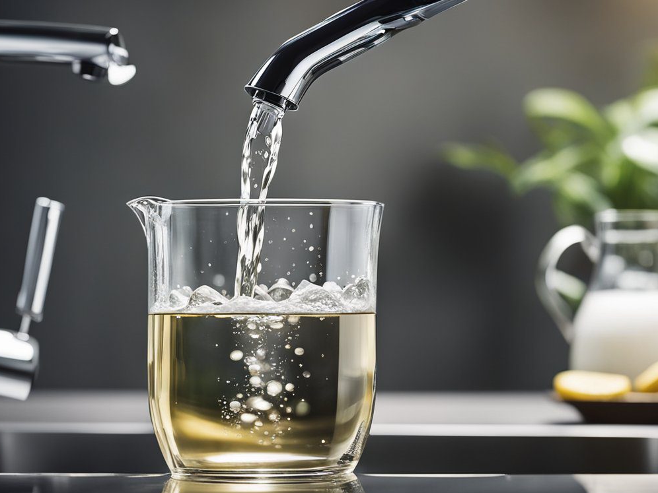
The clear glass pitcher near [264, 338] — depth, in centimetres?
72.8 centimetres
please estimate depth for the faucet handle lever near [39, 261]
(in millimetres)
1001 millimetres
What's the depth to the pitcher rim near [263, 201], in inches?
29.4 inches
